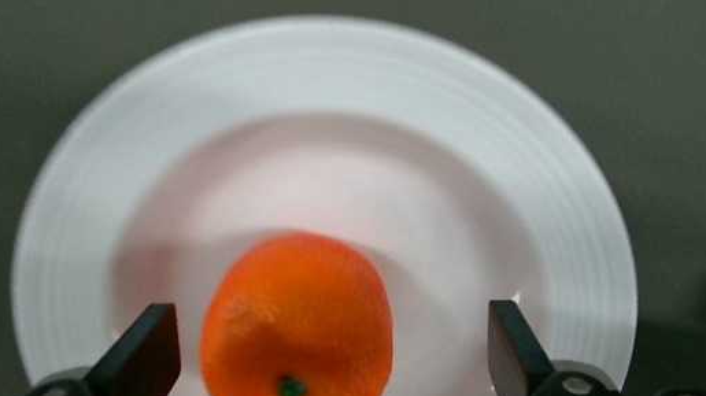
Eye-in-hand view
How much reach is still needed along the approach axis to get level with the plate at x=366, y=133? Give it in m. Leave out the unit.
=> 0.030
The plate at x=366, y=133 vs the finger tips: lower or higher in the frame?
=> higher
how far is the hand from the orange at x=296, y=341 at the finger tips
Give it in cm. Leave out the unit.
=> 1.5
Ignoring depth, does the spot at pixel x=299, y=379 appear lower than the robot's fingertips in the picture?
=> yes
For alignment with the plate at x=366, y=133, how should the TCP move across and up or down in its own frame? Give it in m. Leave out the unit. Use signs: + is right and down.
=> [0.010, -0.061]
